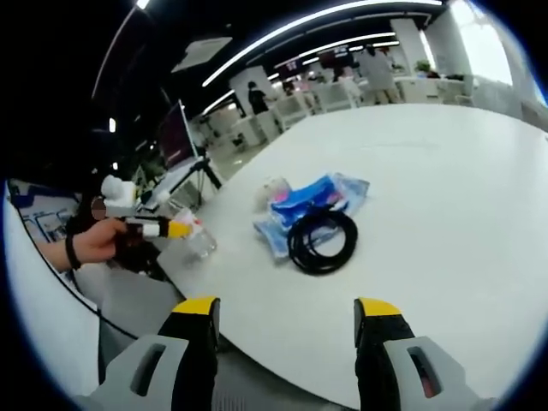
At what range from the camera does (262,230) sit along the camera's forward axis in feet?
1.063

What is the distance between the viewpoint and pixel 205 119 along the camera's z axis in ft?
13.378

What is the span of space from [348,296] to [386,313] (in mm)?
137

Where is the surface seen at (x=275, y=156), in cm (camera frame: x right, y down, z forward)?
(-2.5, -22.6, 70.6)

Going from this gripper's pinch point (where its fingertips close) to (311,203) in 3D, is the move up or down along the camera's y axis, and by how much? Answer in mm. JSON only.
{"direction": "up", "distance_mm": 72}

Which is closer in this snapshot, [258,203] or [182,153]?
[258,203]

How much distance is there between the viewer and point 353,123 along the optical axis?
67.1 centimetres

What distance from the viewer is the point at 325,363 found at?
14.5 cm

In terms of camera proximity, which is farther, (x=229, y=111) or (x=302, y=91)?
(x=229, y=111)

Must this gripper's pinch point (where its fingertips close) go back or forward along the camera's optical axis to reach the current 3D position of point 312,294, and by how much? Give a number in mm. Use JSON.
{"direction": "forward", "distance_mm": 96}

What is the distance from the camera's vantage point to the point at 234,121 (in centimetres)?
412.9

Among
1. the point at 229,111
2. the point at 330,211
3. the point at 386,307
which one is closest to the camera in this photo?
the point at 386,307

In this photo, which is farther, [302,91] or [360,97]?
[302,91]

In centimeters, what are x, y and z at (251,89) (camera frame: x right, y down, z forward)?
(-60.3, -245.5, 298.7)

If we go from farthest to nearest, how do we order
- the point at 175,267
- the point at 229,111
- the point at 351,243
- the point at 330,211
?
the point at 229,111, the point at 175,267, the point at 330,211, the point at 351,243

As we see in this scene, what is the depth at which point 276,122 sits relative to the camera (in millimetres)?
3213

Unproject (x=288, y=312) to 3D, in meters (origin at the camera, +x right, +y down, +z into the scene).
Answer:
(0.009, 0.135, 0.217)

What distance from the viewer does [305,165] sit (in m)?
0.527

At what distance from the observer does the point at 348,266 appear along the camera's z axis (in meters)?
0.232

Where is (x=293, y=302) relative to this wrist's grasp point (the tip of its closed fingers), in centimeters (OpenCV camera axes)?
(0.5, 6.8, 9.9)

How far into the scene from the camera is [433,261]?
170 millimetres

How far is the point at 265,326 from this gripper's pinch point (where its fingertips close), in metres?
0.134

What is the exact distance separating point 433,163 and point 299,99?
271.2cm

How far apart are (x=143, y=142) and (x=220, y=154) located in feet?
6.908

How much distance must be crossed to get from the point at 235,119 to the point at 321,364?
4.867m

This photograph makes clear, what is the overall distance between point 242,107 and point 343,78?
9.176 feet

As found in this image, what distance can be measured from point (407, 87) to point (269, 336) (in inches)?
134.13
